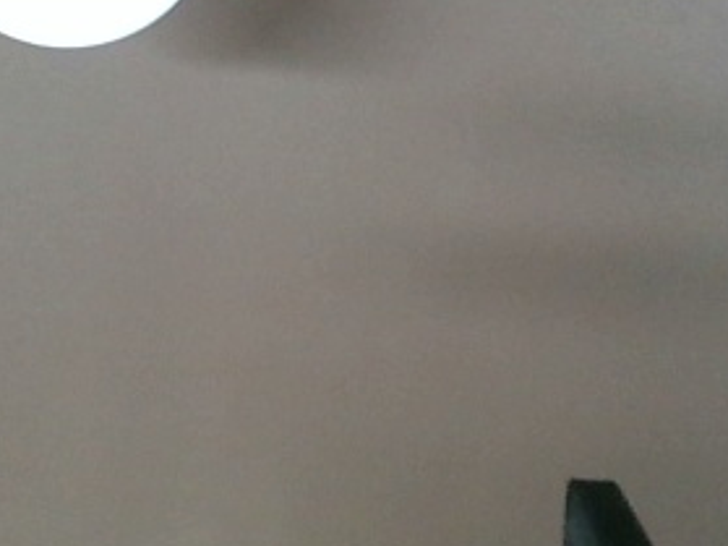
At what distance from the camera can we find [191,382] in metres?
0.67

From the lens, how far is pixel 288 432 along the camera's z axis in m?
0.68

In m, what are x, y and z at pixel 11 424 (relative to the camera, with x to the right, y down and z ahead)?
(-0.235, 0.100, 0.680)

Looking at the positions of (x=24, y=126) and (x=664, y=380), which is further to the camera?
(x=664, y=380)

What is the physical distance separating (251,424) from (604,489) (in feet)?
1.79

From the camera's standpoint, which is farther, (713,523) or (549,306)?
(713,523)

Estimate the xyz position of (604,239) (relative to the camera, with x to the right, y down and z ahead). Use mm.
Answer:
(151, -23, 647)

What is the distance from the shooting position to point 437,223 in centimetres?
64.2

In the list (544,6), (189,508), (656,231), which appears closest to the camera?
(544,6)

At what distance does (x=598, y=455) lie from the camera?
692 mm

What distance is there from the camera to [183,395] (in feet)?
2.22

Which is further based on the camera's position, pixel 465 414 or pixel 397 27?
pixel 465 414

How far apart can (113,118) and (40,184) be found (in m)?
0.06

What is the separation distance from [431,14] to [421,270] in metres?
0.16

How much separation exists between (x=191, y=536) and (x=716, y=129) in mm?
436

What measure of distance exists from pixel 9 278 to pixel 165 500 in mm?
183

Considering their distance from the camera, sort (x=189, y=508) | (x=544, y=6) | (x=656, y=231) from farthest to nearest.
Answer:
(x=189, y=508), (x=656, y=231), (x=544, y=6)

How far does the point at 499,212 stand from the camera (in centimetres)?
64.1

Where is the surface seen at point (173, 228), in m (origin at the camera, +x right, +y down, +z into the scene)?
(-0.121, -0.029, 0.641)

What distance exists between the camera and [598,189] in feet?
2.09

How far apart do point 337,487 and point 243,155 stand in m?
0.23

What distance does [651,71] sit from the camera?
24.22 inches

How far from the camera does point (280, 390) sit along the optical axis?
67.5 cm
